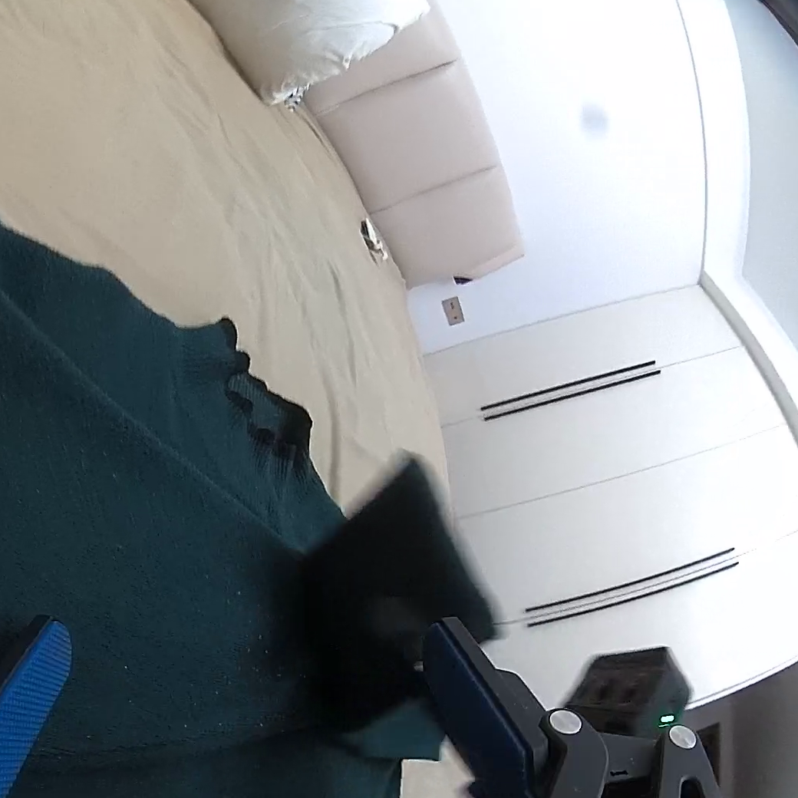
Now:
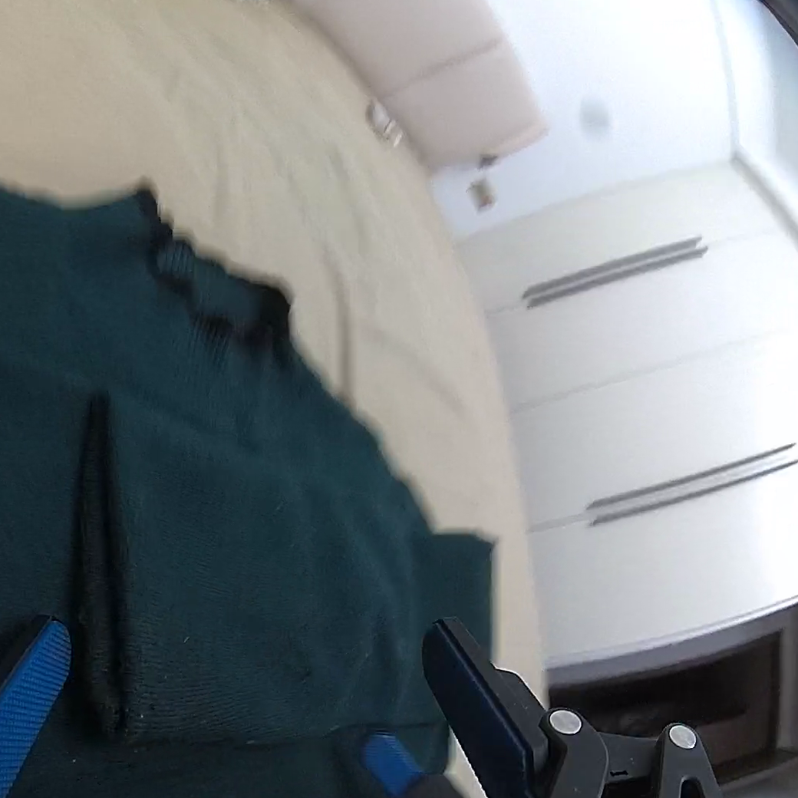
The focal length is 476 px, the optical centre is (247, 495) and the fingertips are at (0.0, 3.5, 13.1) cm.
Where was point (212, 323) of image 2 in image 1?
[262, 438]
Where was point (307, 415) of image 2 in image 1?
[309, 513]
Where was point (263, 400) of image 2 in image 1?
[284, 498]
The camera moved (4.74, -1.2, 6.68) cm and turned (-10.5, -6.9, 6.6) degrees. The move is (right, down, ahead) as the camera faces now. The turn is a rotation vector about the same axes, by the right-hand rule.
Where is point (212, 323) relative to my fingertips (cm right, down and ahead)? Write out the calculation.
In image 1: (262, 438)
Lens distortion: small
With the camera's turn undone = (262, 438) rotated by (10.5, 6.9, -6.6) degrees = (309, 341)
Shift in x = 309 - 212 = 97 px
Pixels from centre = 309 - 247 = 62 px
Depth = (focal length * move right - pixels from centre * move ahead) / shift = (476 * 4.74 - 62 * 6.68) / 97 = (2256.24 - 414.16) / 97 = 1842.08 / 97 = 19.0 cm
Right of the camera: about -1.4 cm
Down from the camera: about -7.3 cm
From the fingertips = (right, down, depth) - fingertips = (-1.4, -7.3, 19.0) - (0.0, 3.5, 13.1) = (-1.4, -10.8, 5.9) cm
Between the fingers? no
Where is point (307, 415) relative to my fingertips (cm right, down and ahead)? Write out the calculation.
In image 1: (309, 513)
Lens distortion: small
With the camera's turn undone = (309, 513) rotated by (10.5, 6.9, -6.6) degrees = (366, 414)
Shift in x = 366 - 307 = 59 px
Pixels from centre = 366 - 247 = 119 px
Depth = (focal length * move right - pixels from centre * move ahead) / shift = (476 * 4.74 - 119 * 6.68) / 59 = (2256.24 - 794.92) / 59 = 1461.32 / 59 = 24.8 cm
Right of the camera = (x - centre x) * depth / focal length = (307 - 247) * 24.8 / 476 = 3.1 cm
Down from the camera = (y - centre y) * depth / focal length = (415 - 495) * 24.8 / 476 = -4.2 cm
From the fingertips = (right, down, depth) - fingertips = (3.1, -4.2, 24.8) - (0.0, 3.5, 13.1) = (3.1, -7.7, 11.7) cm
Between the fingers? no
